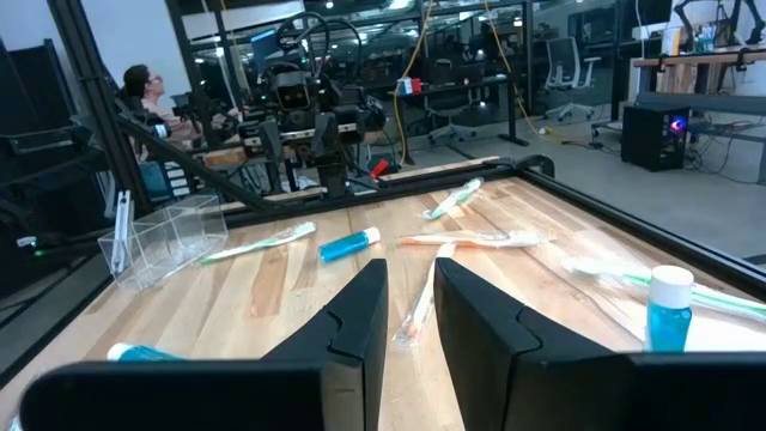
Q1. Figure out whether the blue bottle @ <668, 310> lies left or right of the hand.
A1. right

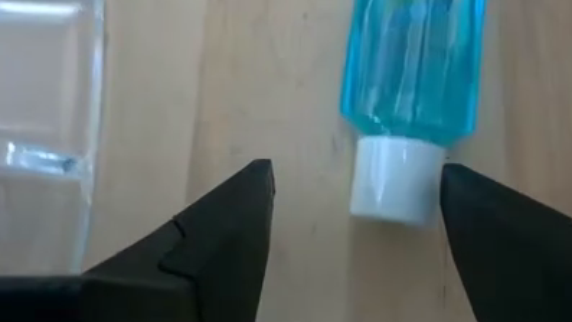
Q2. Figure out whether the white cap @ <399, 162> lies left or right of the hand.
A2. right

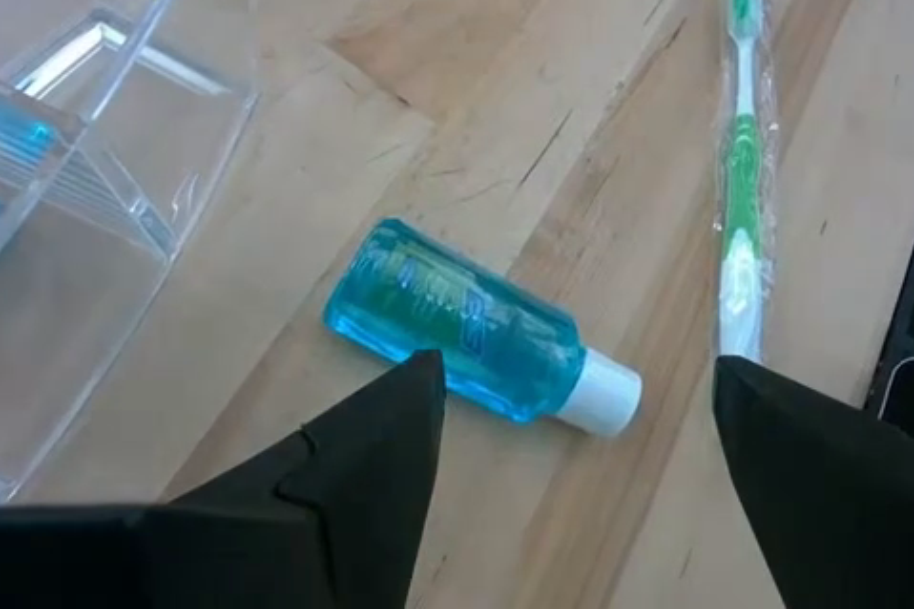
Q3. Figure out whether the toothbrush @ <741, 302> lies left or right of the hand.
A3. right

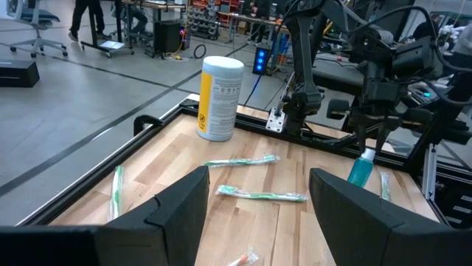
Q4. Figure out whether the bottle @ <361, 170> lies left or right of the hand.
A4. right

